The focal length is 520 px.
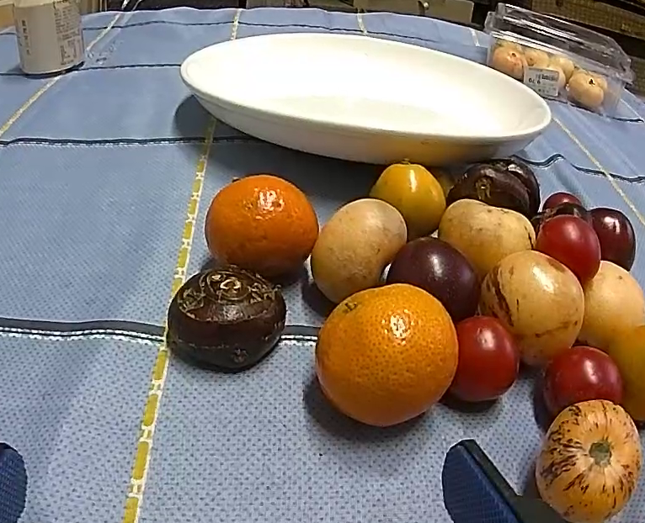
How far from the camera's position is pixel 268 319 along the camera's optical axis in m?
0.182

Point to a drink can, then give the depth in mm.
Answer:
(47,25), 386 mm

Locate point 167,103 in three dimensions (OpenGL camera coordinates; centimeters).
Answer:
(-11.4, 12.2, -36.9)

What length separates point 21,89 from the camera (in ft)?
1.274

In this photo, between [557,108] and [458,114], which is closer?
[458,114]

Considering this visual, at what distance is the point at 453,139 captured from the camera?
0.250 metres

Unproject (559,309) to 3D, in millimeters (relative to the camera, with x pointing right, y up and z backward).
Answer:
(91, -16, -182)

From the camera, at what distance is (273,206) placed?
0.203m

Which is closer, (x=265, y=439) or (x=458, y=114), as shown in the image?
(x=265, y=439)

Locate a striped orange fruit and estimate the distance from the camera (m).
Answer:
(588, 461), 0.140 m

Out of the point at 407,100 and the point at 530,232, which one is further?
the point at 407,100

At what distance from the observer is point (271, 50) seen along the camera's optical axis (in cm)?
41.6

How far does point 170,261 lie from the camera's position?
227 millimetres

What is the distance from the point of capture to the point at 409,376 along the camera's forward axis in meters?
0.151

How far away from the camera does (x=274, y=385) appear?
0.181 metres

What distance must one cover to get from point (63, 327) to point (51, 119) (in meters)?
0.223

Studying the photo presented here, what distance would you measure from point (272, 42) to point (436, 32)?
0.306m

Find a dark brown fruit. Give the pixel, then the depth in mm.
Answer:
(227, 318), 176 mm

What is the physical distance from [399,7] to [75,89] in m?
1.168

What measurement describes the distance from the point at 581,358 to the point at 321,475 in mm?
104

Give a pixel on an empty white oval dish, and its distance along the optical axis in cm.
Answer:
(363, 96), 39.2 cm
